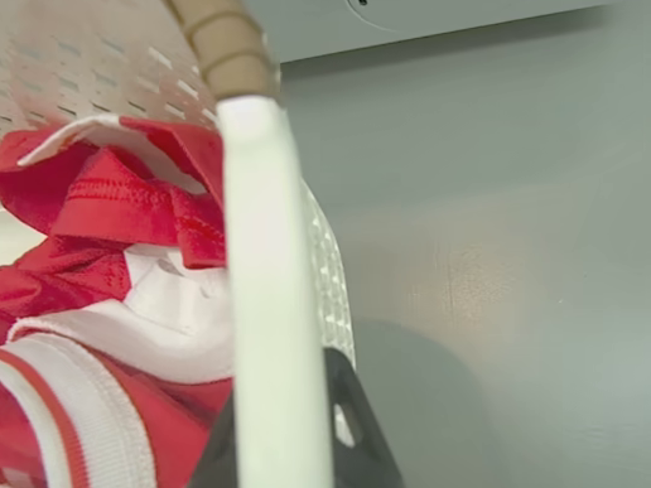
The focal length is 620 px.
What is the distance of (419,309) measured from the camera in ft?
0.965

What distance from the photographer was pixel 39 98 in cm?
22.7

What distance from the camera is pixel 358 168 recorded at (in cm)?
32.6

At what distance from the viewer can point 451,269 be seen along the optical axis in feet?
0.971

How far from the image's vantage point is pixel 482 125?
0.307 m

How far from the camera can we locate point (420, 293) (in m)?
0.297

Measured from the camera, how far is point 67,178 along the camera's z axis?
0.213 metres
